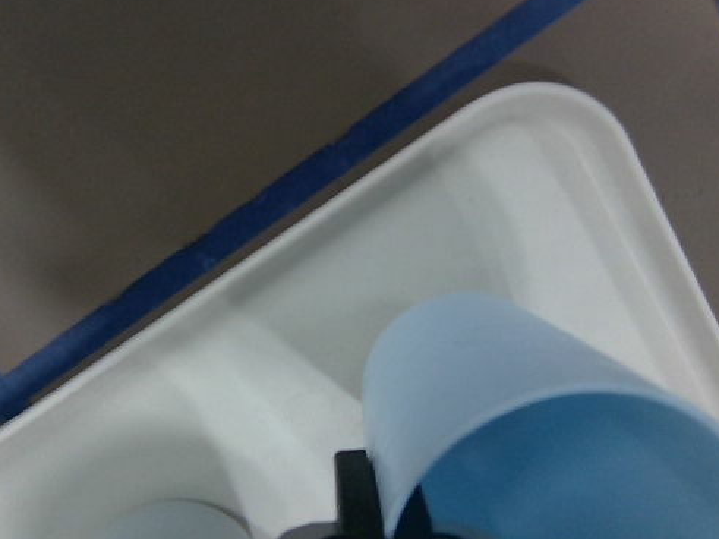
Query: Looking at this photo, what's the depth of the surface at [318, 396] (cm)?
Result: 21.0
Query: The surface at [44, 380] vs the surface at [466, 394], which is nearer the lens?
Result: surface at [466, 394]
Query: Can you estimate how far the surface at [565, 21] is from the surface at [536, 132] (cm)?
Result: 3.2
Query: What's the camera's distance to the surface at [565, 21] (cm)?
Result: 19.7
Query: What's the depth of the surface at [319, 88] in this frame (cm)?
Result: 18.6
Query: I want to know how far the surface at [128, 235] is from the surface at [466, 394]. In cm, please.
Result: 10.4
Query: What distance separates the surface at [128, 235] from the camera (cm)?
Result: 18.6
Query: How far away from the viewer does the surface at [536, 132] sit (cm)?
Result: 20.1
